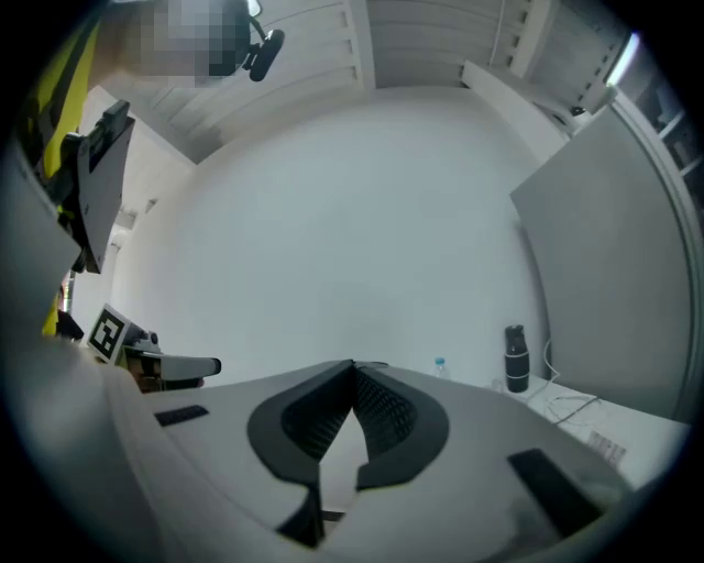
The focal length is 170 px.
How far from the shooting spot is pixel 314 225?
2.216 feet

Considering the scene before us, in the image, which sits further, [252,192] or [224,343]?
[252,192]

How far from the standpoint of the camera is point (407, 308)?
0.561 metres

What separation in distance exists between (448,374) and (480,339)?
174 mm

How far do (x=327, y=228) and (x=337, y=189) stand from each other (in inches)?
7.81

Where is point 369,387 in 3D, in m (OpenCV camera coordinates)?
(0.009, 0.063, 0.086)

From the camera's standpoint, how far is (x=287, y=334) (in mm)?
609

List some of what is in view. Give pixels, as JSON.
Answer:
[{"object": "flask", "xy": [516, 357]}, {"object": "table", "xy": [638, 423]}]

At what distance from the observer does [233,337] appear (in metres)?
0.645

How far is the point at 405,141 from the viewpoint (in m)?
0.699

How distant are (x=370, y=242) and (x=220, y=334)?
0.820m

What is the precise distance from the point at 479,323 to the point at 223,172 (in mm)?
1721

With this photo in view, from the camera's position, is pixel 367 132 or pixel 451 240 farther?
pixel 367 132

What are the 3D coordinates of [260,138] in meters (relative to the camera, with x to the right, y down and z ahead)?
(-0.680, -1.038, 0.907)

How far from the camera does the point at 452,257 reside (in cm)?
56.8

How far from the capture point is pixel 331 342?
578 millimetres

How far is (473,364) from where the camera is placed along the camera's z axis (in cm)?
48.8

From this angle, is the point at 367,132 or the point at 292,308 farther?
the point at 367,132
